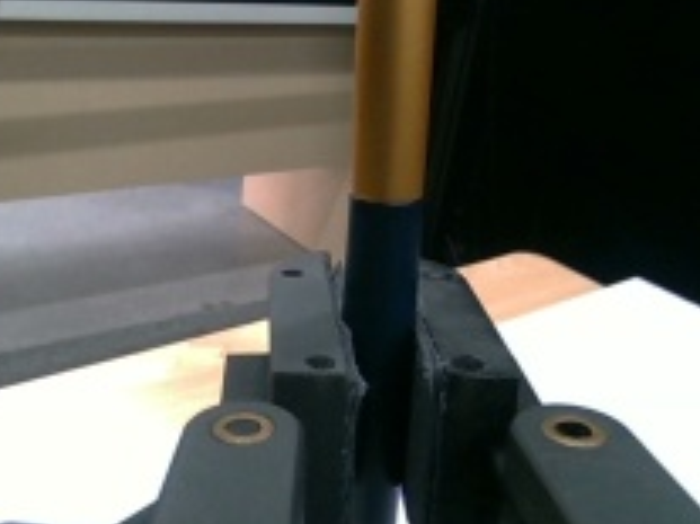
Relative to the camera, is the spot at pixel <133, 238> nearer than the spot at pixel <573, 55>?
no
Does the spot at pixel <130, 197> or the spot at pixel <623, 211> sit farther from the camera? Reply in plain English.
Out of the spot at pixel <130, 197> and the spot at pixel <623, 211>, the one further from the camera is the spot at pixel <130, 197>.
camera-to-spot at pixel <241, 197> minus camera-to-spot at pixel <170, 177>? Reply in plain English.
With the spot at pixel <170, 177> set to zero depth, the spot at pixel <241, 197> sits at 0.82 meters.
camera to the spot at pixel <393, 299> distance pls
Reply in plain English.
In this image, the depth of the spot at pixel <393, 299> is roughly 0.09 meters.
